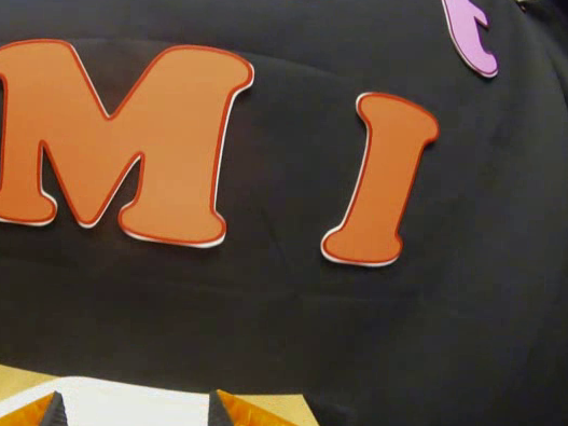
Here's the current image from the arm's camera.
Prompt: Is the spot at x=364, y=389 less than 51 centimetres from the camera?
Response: No.

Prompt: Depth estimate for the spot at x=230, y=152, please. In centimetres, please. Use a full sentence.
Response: The distance from the camera to the spot at x=230, y=152 is 46.6 centimetres.

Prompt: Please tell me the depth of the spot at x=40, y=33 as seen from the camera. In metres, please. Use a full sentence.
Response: The camera is separated from the spot at x=40, y=33 by 0.339 metres.

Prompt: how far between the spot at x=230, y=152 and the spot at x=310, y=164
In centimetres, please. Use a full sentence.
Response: The direct distance between the spot at x=230, y=152 and the spot at x=310, y=164 works out to 11.9 centimetres.

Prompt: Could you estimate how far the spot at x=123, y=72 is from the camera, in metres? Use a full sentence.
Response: The camera is separated from the spot at x=123, y=72 by 0.391 metres.

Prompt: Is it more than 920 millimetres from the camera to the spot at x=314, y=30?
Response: No.

